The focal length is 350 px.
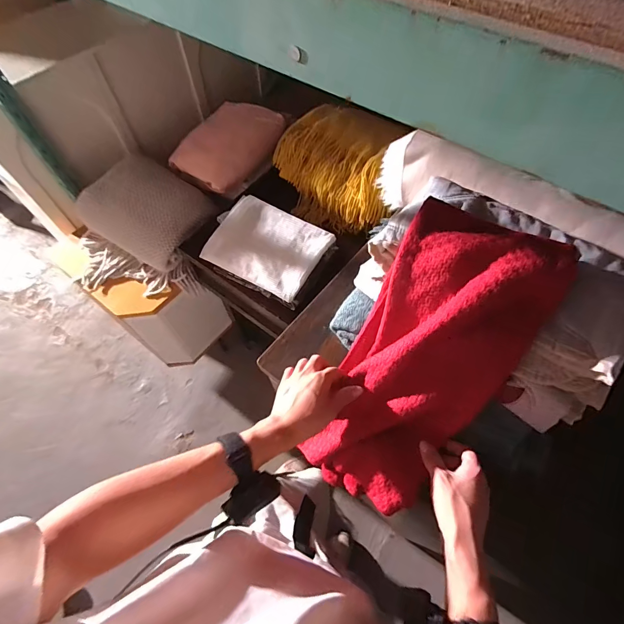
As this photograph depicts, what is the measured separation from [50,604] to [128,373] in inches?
61.51

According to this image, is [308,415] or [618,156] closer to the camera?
[618,156]

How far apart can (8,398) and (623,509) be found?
2.695 meters

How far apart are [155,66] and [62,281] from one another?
1.335m

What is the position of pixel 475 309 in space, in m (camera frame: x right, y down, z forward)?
(0.215, -0.003, 0.465)

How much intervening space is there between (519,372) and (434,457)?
166 millimetres

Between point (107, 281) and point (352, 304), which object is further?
point (107, 281)

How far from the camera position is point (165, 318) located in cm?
112.2

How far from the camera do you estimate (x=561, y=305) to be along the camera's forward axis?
0.470 m

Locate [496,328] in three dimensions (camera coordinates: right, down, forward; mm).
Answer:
(246, 21, 469)

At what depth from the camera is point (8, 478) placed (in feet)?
4.812

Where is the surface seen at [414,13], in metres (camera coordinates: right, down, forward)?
(0.055, -0.159, 0.187)

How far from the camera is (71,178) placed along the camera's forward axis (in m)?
1.122

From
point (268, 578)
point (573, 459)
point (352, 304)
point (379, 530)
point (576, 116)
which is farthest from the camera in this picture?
point (573, 459)

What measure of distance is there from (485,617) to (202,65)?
1.728 meters

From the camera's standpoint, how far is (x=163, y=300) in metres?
1.084

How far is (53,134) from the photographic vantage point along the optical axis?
1.056 meters

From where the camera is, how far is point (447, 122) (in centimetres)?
21.1

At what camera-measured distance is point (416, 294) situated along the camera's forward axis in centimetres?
51.0

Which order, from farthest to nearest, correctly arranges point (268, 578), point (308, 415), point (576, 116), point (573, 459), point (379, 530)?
point (573, 459)
point (379, 530)
point (308, 415)
point (268, 578)
point (576, 116)

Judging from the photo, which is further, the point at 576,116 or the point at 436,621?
the point at 436,621

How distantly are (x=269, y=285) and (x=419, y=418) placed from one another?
443 millimetres

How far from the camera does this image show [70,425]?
1600 mm
